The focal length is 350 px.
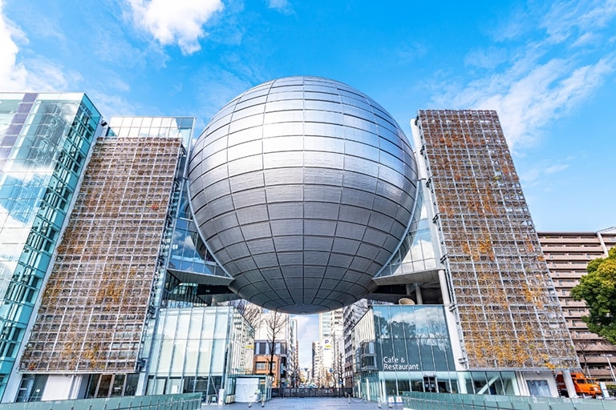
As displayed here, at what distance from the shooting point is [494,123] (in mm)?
35625

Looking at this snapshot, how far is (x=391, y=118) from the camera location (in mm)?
35219

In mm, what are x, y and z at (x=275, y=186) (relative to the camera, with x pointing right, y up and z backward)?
(-2641, 1533, -28438)

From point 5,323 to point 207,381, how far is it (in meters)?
14.9

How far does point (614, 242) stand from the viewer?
71438 mm

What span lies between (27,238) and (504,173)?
1620 inches

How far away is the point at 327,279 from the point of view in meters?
32.7

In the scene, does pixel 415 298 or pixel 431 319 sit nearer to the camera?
pixel 431 319

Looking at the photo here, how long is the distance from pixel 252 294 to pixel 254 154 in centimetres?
1510

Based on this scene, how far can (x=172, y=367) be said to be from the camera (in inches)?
1067

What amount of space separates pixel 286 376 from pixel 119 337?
57.5 meters

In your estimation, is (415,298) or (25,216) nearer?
(25,216)

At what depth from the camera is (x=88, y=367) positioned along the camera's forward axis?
25172 mm

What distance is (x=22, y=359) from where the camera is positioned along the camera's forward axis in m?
25.2

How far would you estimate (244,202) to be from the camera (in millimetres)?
29109

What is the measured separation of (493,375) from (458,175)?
16633mm

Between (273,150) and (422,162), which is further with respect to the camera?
(422,162)

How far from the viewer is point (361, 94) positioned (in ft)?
117

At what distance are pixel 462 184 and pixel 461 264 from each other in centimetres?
785

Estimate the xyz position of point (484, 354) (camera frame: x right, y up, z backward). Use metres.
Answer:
(12.66, -10.75, -25.14)

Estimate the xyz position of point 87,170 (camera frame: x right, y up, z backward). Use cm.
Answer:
(-2101, 324, -3325)
